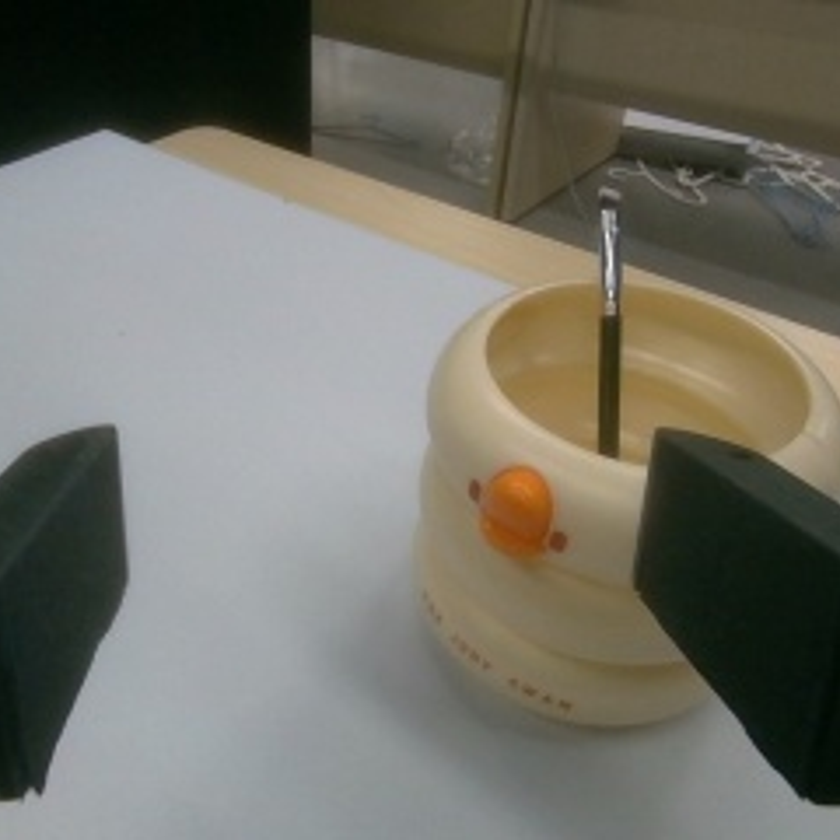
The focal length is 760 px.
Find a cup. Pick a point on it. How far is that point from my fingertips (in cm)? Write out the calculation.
Where the fingertips would meet: at (370, 464), depth ≈ 11.2 cm
Cup: at (540, 621), depth ≈ 19.5 cm
Ahead = object depth - fingertip depth = 19.5 - 11.2 = 8.3 cm
Right of the fingertips ≈ 5.0 cm
Down from the fingertips ≈ 4.5 cm
Total distance = √(ahead² + right² + down²) = √(8.3² + 5.0² + 4.5²) = 10.7 cm
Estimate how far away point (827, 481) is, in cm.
17.0
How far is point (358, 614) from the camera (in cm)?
25.6
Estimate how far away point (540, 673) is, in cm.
20.6
